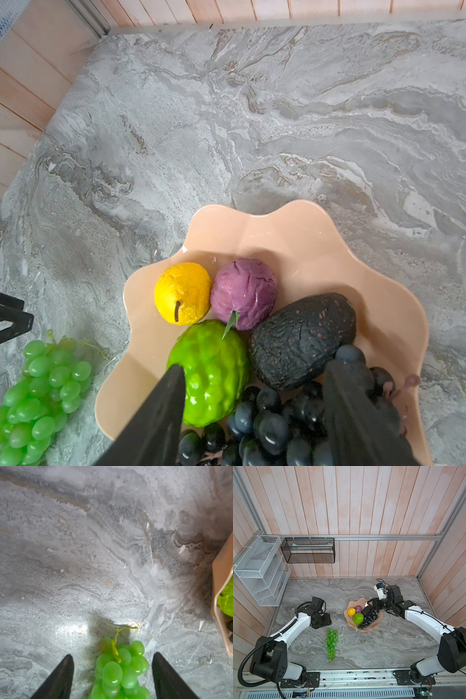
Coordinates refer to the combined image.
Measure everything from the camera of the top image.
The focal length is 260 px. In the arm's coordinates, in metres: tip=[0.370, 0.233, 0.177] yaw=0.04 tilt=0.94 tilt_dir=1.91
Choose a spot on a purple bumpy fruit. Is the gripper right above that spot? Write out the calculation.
Purple bumpy fruit: pixel (244, 293)
Where the gripper would land: (302, 363)
Error right in the image ≈ -0.041 m
Error up in the image ≈ 0.047 m
Image right, in the arm's axes = (cos(yaw), sin(yaw)) = (cos(0.04), sin(0.04)) = (0.999, 0.040)
Image up, in the arm's axes = (-sin(yaw), cos(yaw)) = (-0.040, 0.999)
Move = error right × image right + error up × image up = -0.041 × (0.999, 0.040) + 0.047 × (-0.040, 0.999) = (-0.043, 0.045) m
Goal = tip + move = (0.370, 0.233) + (-0.043, 0.045) = (0.327, 0.278) m
Distance to move = √((-0.043)² + 0.045²) = 0.062 m
Lined up (within 0.02 m)? 0.062 ≥ 0.02, so no
